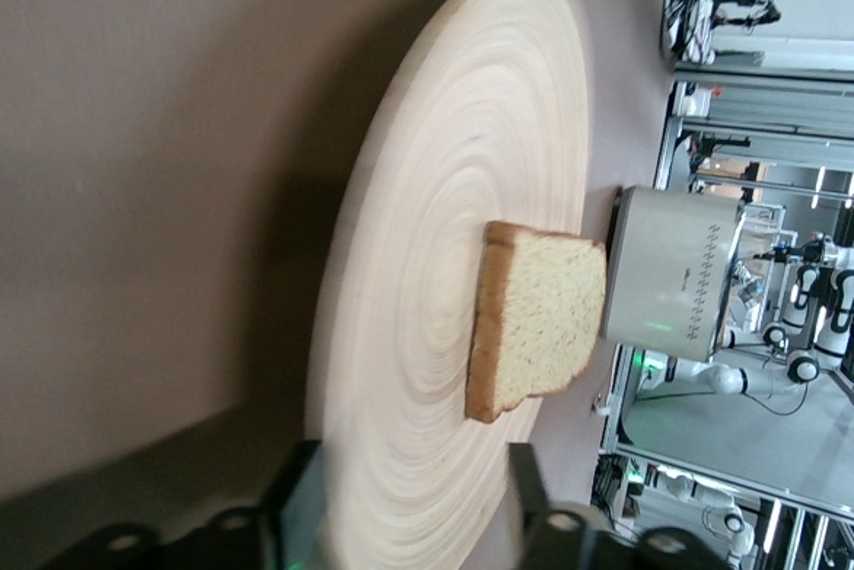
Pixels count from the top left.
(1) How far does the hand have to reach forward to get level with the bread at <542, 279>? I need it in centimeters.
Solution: Approx. 17.5 cm.
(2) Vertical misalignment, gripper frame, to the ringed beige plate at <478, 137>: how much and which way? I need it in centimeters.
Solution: 10.9 cm up.
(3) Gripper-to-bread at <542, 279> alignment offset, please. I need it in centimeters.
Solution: 6.4 cm to the right, 3.4 cm up.
